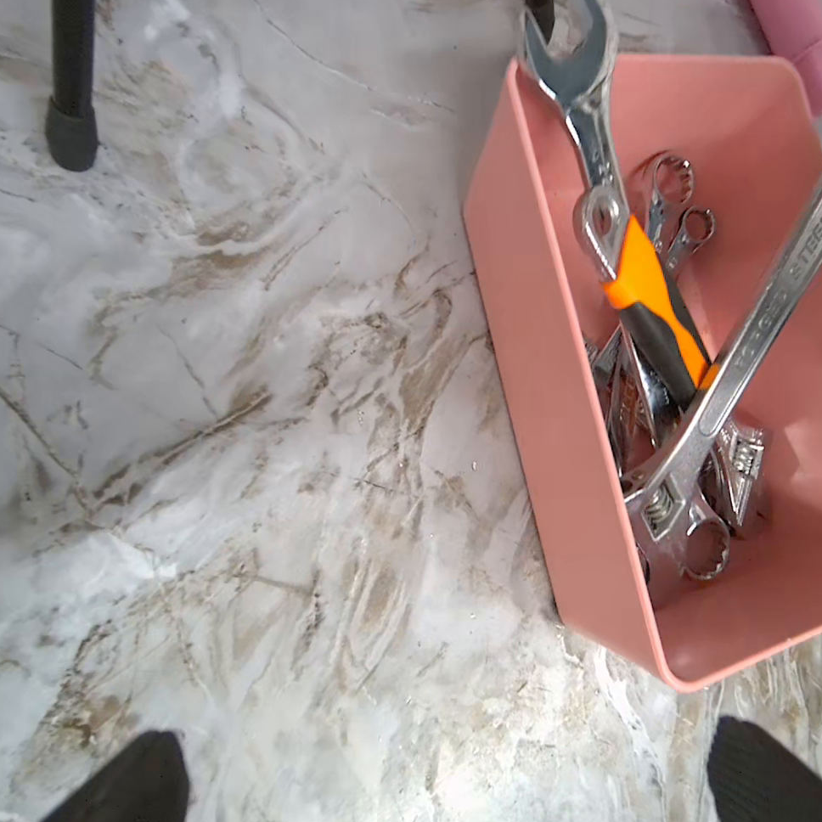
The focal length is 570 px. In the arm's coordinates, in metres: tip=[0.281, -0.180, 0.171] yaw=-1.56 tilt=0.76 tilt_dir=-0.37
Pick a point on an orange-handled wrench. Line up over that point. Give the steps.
Orange-handled wrench: pixel (649, 290)
Where the gripper would land: (328, 644)
Offset right in the picture ≈ 0.109 m
Offset up in the picture ≈ 0.129 m
Picture right, in the arm's axes = (cos(yaw), sin(yaw)) = (cos(-1.56), sin(-1.56)) = (0.011, -1.000)
Picture up, in the arm's axes = (-sin(yaw), cos(yaw)) = (1.000, 0.011)
Move = offset right · picture right + offset up · picture up = 0.109 · (0.011, -1.000) + 0.129 · (1.000, 0.011) = (0.130, -0.108) m
Goal = tip + move = (0.281, -0.180) + (0.130, -0.108) = (0.411, -0.288) m
Distance to move = √(0.130² + (-0.108)²) = 0.169 m
Already lined up (within 0.02 m)? 0.169 ≥ 0.02, so no
